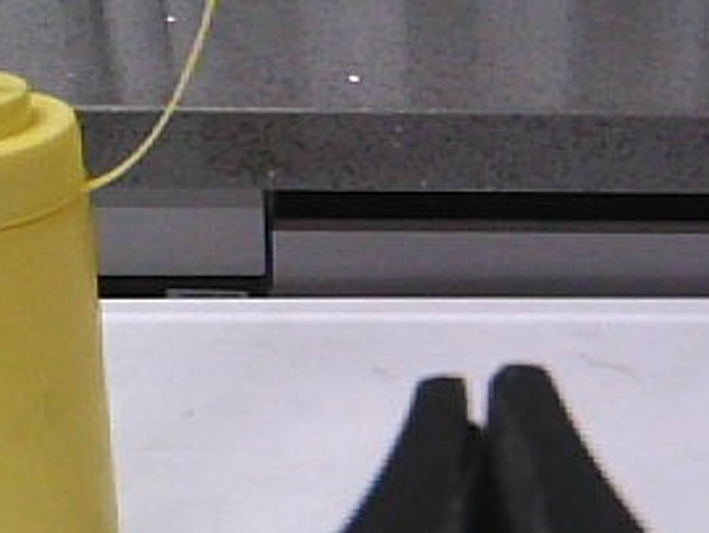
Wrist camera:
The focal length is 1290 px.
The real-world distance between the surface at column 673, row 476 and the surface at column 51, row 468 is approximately 227 mm.
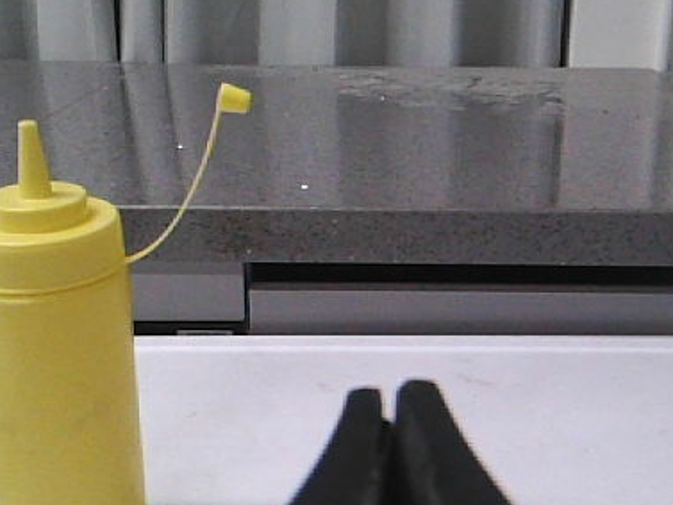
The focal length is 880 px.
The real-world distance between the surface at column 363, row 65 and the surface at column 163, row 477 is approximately 839 mm.
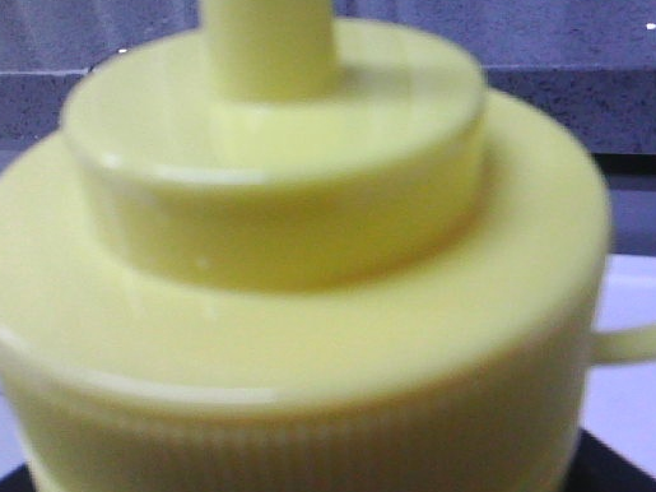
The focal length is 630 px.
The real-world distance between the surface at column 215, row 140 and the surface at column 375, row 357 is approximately 24 mm.
